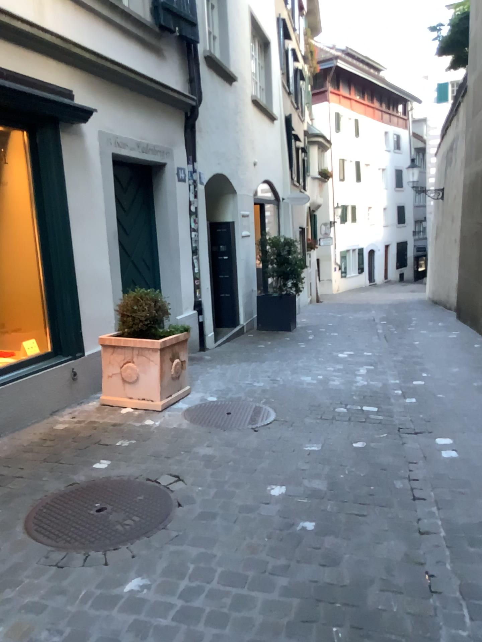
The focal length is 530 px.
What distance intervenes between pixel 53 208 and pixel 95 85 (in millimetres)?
1209

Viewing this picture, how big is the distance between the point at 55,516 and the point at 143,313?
194 centimetres

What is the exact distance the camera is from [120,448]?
3.36 meters

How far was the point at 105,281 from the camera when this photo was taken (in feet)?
15.8

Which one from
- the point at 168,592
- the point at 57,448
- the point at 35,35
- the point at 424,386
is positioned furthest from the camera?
the point at 424,386

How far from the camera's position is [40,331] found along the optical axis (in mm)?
4648

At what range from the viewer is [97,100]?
454 cm

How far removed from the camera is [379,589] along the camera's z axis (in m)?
1.93

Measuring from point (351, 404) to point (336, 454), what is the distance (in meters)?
1.15

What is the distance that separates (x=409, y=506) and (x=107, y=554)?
1.40 m

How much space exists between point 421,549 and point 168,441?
1.80 metres

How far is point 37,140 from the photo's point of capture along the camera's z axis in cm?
398

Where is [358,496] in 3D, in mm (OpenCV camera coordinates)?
(595, 914, 2656)

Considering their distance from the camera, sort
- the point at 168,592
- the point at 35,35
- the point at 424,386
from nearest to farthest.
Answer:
the point at 168,592
the point at 35,35
the point at 424,386

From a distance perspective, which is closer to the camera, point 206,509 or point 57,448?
point 206,509

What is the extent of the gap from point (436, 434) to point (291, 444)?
100 cm

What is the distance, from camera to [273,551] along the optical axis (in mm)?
2172

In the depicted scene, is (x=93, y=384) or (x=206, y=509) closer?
(x=206, y=509)

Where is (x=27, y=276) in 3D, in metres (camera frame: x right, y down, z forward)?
(-1.80, -0.32, 4.50)

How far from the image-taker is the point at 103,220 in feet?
15.6

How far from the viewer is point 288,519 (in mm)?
2436

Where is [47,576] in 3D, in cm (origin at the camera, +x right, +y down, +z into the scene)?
(-73, 101, 203)

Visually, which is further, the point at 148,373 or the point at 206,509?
the point at 148,373
